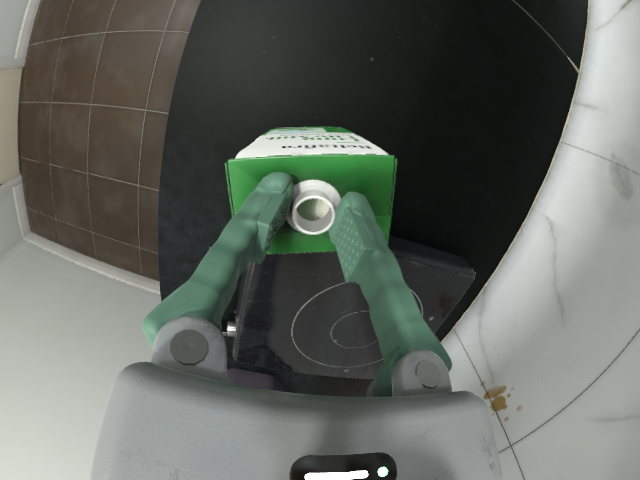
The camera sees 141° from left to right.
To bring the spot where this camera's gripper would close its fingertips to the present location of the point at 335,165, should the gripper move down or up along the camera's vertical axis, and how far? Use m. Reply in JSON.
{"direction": "up", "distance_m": 0.021}

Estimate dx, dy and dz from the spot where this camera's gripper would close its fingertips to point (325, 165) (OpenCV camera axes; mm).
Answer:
(7, -21, -5)

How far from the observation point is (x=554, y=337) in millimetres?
264

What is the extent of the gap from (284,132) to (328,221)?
13.6 cm

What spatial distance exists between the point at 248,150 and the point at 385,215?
0.09 m

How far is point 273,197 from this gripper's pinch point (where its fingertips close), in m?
0.03

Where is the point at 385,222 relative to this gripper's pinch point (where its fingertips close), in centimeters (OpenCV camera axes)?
(4.2, 0.7, 1.3)

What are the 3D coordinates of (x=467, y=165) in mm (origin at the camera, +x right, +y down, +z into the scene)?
(216, -109, 327)

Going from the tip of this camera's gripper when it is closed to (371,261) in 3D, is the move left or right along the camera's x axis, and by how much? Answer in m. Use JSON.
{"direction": "right", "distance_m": 0.025}

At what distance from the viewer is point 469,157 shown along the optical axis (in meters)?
0.32

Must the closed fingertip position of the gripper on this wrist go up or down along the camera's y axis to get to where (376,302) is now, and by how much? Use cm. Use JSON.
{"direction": "down", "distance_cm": 4.1}

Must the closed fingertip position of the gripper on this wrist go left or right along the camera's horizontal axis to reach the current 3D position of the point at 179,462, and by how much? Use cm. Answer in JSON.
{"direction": "left", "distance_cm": 1.7}

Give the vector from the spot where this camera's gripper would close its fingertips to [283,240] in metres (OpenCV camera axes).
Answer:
(-0.017, 0.018, 0.015)

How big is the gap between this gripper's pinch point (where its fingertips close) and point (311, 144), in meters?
0.04

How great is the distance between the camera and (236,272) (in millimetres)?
82

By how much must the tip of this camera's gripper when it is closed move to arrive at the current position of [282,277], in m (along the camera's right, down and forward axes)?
(-0.043, 0.064, 0.185)

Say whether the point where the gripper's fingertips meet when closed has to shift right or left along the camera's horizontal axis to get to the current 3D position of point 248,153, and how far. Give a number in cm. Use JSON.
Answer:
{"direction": "left", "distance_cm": 3.6}

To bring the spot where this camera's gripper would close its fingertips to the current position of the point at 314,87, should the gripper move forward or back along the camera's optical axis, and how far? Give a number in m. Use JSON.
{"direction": "forward", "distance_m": 0.135}

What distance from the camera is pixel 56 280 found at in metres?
1.03

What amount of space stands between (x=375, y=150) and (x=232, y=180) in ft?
0.27
